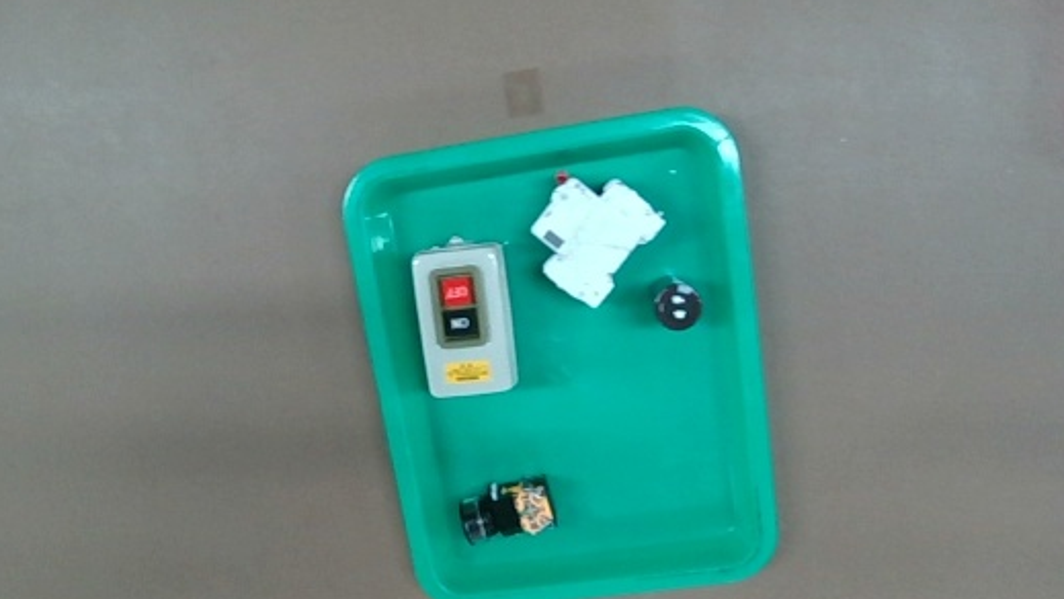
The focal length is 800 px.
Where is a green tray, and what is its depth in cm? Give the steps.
Location: (642, 417)
Edge pixels: (533, 133), (598, 596)
Size in the image = √((598 − 533)² + (596 − 133)²) = 468 px
Actual size ≈ 32.8 cm
Depth = focal length × actual size / size in the image = 800 × 32.8 / 468 = 56.1 cm
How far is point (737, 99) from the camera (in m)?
0.52
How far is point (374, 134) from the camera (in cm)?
54.4
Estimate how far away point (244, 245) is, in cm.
56.8
